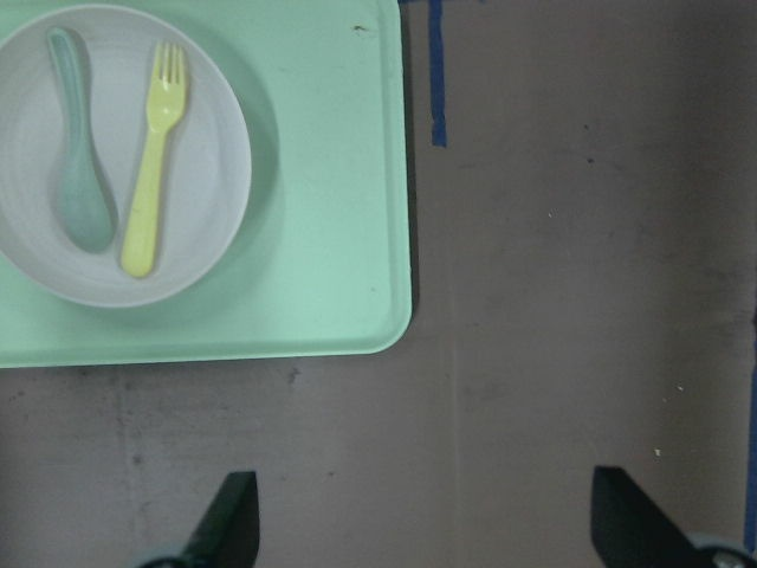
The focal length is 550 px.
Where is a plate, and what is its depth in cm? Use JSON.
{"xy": [208, 160], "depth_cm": 39.0}
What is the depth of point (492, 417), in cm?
41.9
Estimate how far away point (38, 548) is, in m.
0.429
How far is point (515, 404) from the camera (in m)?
0.418
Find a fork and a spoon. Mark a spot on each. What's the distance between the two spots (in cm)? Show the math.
Fork: at (167, 95), depth: about 37.5 cm
Spoon: at (85, 210), depth: about 39.2 cm
Difference in the image plane: about 10.0 cm
Depth difference = 39.2 - 37.5 = 1.7 cm
Straight-line distance = sqrt(difference in the image plane^2 + depth difference^2) = sqrt(10.0^2 + 1.7^2) = 10.1 cm
